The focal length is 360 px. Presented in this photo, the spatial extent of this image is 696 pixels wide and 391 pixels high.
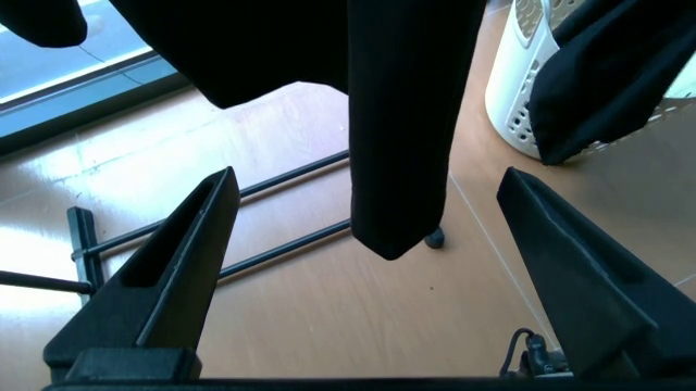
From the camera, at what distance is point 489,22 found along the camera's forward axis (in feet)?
3.42

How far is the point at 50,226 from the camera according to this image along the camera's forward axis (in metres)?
0.85

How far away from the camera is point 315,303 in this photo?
2.558 feet

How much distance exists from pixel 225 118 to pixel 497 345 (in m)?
0.85

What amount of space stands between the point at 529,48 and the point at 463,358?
61.5 centimetres

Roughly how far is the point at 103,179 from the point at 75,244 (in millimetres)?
179

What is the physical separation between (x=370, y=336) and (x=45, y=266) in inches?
30.12

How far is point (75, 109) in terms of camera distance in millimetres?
908

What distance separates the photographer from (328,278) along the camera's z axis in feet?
2.63

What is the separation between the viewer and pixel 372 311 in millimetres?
772

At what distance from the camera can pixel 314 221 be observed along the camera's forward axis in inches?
33.55

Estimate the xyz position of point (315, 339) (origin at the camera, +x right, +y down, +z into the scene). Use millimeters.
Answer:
(-67, 303, 750)

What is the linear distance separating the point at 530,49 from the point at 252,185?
2.160 feet

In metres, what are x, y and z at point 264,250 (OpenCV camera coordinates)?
(-0.193, 0.125, 0.828)

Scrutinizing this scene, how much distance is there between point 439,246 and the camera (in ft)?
2.69

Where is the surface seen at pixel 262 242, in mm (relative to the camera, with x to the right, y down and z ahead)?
(-199, 108, 834)

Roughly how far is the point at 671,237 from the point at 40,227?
149.2 cm

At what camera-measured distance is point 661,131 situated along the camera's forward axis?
2.956 feet
